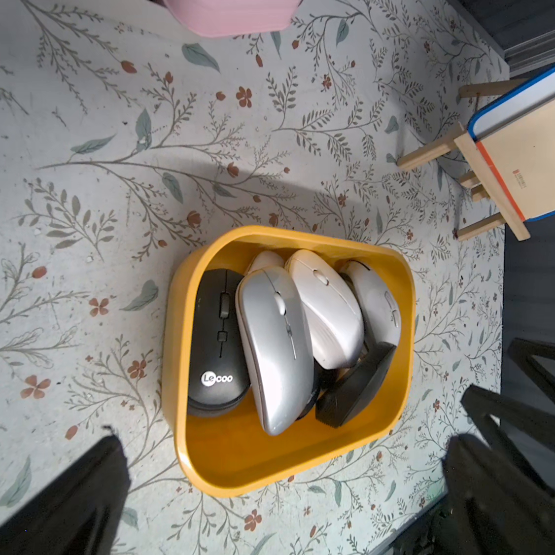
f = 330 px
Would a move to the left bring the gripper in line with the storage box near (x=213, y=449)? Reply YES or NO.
YES
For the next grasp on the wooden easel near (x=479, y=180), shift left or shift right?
right
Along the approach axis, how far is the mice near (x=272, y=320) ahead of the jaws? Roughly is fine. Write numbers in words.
twelve centimetres
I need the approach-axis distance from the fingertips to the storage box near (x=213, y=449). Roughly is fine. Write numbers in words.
ten centimetres
